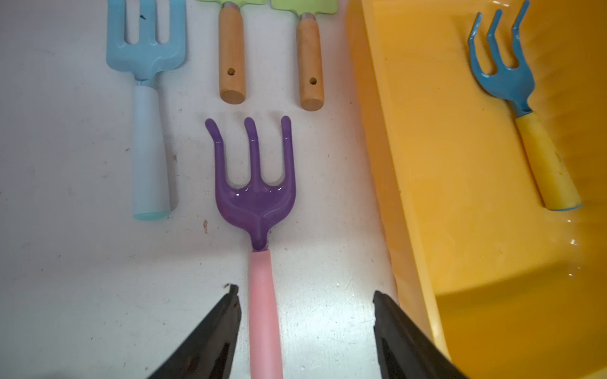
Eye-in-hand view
[request] Is the spot at pixel 203,366 nearer the camera than the spot at pixel 285,123 is?
(A) No (B) Yes
[reply] (B)
[request] The spot at pixel 55,236 and the spot at pixel 204,17: which of them is farther from the lens?
(A) the spot at pixel 55,236 (B) the spot at pixel 204,17
[reply] (B)
[request] Which is at less depth: the spot at pixel 368,213 or the spot at pixel 166,193?
(A) the spot at pixel 166,193 (B) the spot at pixel 368,213
[reply] (A)
[request] What's the distance to the spot at pixel 317,137 from the camera position?
(A) 208 mm (B) 356 mm
[reply] (A)
[request] Measure the spot at pixel 203,366 to the spot at pixel 204,17, straight line.
(A) 494 mm (B) 258 mm
[reply] (B)
